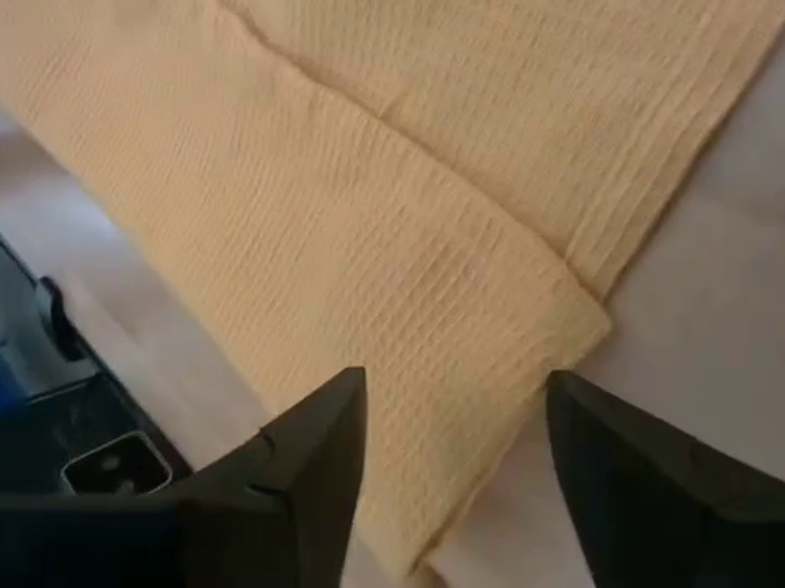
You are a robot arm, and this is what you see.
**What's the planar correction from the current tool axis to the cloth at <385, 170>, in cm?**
left 2 / up 4

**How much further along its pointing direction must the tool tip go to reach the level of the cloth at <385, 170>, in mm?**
49

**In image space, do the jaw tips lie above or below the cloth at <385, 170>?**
below

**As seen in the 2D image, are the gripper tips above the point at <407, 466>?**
yes

